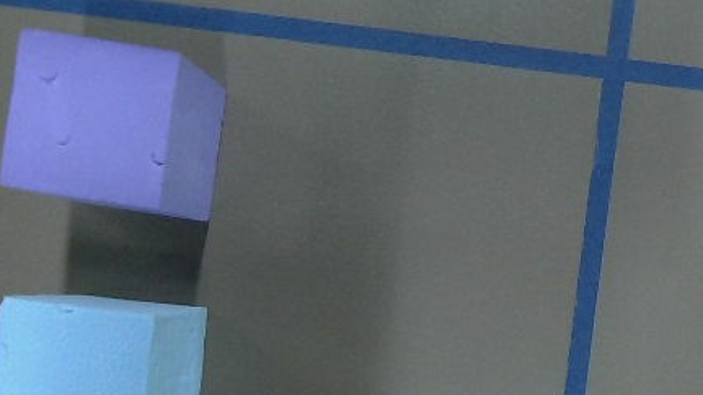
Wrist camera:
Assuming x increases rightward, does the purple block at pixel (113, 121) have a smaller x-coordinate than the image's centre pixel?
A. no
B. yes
B
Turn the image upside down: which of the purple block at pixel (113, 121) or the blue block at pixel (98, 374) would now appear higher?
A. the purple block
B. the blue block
B
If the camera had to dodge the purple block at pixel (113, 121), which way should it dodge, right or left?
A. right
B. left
A
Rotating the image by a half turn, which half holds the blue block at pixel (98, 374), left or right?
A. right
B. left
A
